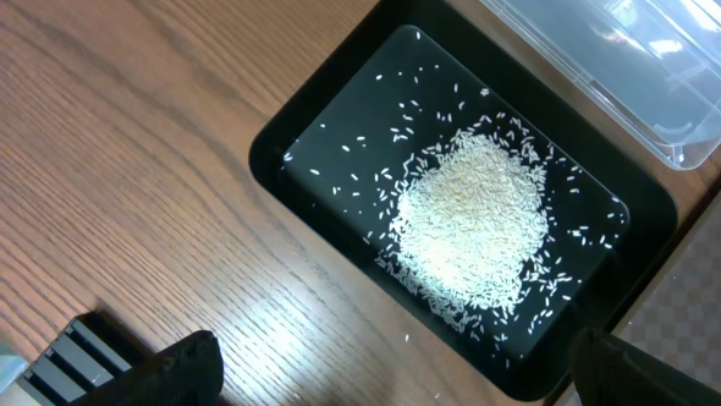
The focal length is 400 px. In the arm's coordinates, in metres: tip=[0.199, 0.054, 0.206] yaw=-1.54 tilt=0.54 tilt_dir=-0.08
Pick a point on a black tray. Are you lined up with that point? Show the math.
Black tray: pixel (344, 107)
Spot straight below the gripper: (374, 275)
Error right in the picture ≈ -0.026 m
Error up in the picture ≈ 0.133 m
Picture right, in the arm's axes = (cos(yaw), sin(yaw)) = (cos(-1.54), sin(-1.54)) = (0.031, -1.000)
Picture up, in the arm's axes = (-sin(yaw), cos(yaw)) = (1.000, 0.031)
Move = error right · picture right + error up · picture up = -0.026 · (0.031, -1.000) + 0.133 · (1.000, 0.031) = (0.132, 0.030) m
Target = tip + move = (0.199, 0.054) + (0.132, 0.030) = (0.331, 0.084) m
Length of the move = √(0.132² + 0.030²) = 0.135 m
Lined up (within 0.02 m)? 0.135 ≥ 0.02, so no
